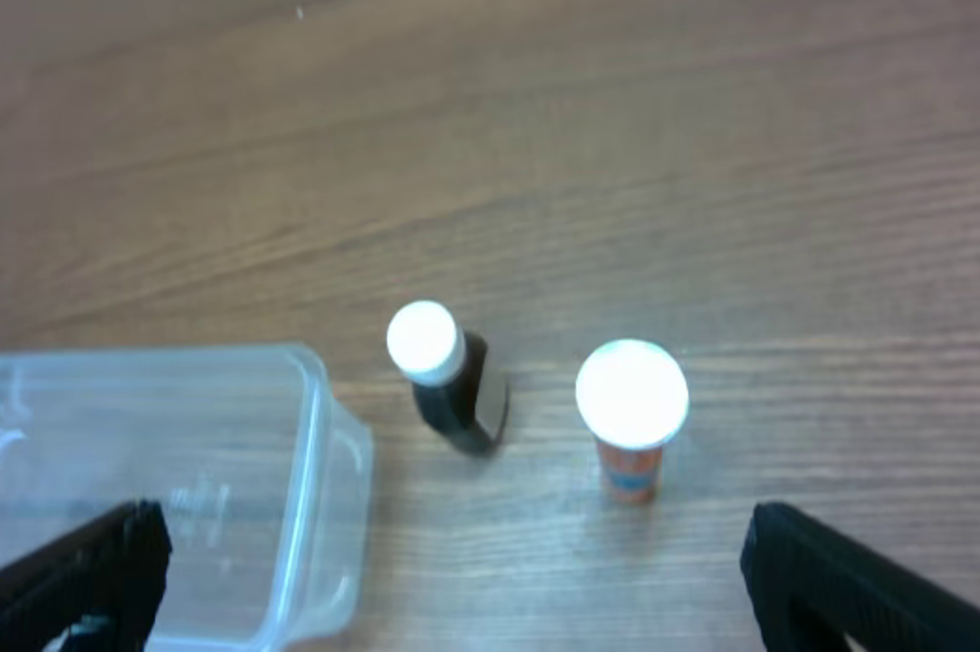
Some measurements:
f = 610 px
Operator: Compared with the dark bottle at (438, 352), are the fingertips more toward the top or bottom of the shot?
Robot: bottom
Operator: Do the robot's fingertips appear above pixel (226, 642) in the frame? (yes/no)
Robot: yes
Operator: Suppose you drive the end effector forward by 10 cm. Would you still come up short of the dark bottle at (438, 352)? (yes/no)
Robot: yes
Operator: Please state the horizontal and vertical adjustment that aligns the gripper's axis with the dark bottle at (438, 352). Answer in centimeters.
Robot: 0.4 to the left / 4.6 down
